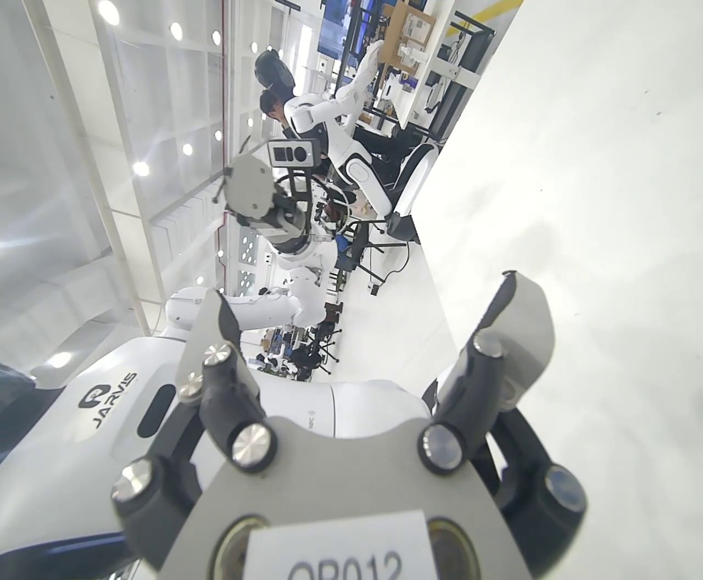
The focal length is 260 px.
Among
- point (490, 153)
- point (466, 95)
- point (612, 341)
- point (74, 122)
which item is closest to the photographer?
point (612, 341)

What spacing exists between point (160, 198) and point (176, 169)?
22.59 inches

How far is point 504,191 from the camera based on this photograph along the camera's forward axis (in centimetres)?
32.2

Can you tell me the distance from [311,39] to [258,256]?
4.275 metres

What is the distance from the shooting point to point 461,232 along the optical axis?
389 mm

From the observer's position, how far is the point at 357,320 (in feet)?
11.728

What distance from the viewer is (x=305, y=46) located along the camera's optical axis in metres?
4.568

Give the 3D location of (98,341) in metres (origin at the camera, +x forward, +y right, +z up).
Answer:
(3.816, -4.107, -1.031)

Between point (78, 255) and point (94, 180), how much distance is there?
115.9 centimetres

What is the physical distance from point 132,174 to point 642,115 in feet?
14.686

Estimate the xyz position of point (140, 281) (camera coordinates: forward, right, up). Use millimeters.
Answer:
(3988, -3556, -76)

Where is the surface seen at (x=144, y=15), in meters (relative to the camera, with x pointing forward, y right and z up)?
(3.078, -2.736, 3.350)

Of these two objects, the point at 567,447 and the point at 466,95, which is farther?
the point at 466,95

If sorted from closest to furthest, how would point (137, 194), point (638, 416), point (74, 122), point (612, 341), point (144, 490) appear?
1. point (144, 490)
2. point (638, 416)
3. point (612, 341)
4. point (74, 122)
5. point (137, 194)

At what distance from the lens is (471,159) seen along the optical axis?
1.375 feet

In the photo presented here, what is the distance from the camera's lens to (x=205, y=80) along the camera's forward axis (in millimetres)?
4222

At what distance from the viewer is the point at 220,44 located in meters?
4.274

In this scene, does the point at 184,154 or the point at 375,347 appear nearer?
the point at 375,347

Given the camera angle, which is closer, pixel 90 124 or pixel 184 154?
pixel 90 124

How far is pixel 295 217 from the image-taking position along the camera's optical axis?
0.300 m

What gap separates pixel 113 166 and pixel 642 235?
4.571m

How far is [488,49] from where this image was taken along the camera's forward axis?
6.081ft

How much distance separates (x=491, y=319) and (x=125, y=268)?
204.38 inches
